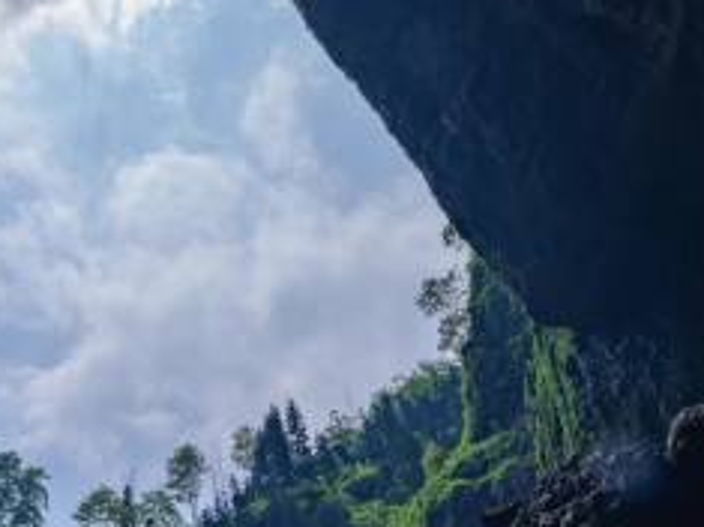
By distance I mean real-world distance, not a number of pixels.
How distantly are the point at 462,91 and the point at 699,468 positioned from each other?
1448cm

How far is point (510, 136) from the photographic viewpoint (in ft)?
90.8

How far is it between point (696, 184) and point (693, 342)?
4275 millimetres

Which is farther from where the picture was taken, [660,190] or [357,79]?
[357,79]

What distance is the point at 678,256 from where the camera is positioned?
1001 inches

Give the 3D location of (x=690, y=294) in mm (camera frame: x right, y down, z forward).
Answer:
(7210, 678, 25826)

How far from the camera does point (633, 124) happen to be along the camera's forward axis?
24.1 m

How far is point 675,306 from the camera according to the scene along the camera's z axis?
86.9ft

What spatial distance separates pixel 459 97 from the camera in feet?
93.9

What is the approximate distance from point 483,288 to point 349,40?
24773 mm

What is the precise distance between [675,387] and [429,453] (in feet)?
170

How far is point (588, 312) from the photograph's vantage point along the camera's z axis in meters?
29.3

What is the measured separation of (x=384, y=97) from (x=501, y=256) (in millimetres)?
5670

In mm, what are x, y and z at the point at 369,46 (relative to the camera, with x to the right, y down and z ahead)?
(367, -6176, 30537)

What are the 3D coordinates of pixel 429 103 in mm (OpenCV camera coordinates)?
(1970, -4465, 30315)

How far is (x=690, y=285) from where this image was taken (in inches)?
1011

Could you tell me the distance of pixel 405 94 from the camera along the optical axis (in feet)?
101

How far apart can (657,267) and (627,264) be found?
0.90 meters

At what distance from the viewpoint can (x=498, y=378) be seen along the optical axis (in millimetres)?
56785
